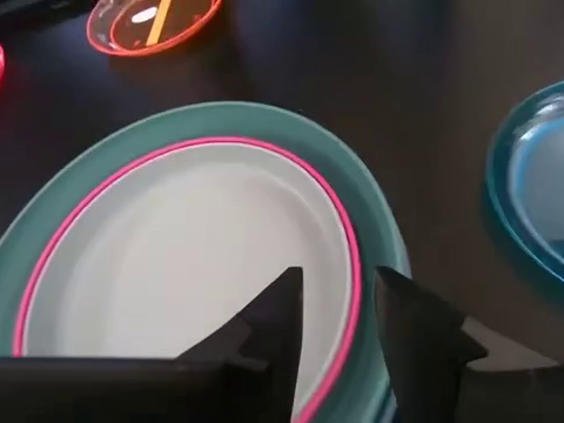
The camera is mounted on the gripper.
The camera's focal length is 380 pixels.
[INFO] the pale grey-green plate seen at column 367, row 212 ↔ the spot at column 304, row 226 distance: 4 cm.
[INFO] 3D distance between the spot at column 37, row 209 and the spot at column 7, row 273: 4 cm.
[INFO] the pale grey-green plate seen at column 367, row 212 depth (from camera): 20 cm.
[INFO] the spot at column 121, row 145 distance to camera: 27 cm.
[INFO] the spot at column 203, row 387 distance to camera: 4 cm.
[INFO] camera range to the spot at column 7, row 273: 24 cm.
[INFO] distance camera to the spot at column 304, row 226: 23 cm.
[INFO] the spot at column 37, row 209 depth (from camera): 25 cm.
